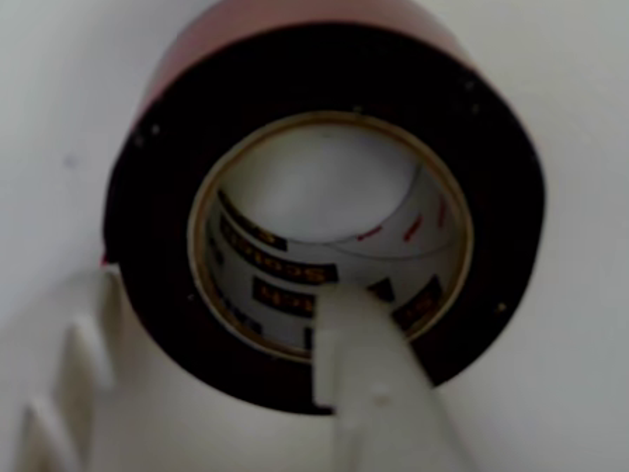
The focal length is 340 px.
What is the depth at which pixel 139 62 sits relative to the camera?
4.02 inches

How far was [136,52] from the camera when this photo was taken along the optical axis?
0.332ft

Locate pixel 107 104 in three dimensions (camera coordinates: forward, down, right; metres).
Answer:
(0.104, -0.044, -0.069)

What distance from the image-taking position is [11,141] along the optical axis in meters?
0.101

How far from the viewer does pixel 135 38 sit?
3.93 inches

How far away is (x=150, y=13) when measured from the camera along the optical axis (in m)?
0.099

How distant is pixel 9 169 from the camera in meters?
0.104

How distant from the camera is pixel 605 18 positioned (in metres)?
0.123

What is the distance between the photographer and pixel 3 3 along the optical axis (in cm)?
8.9

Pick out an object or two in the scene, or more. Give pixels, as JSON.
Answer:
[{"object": "red roll", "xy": [323, 56]}]
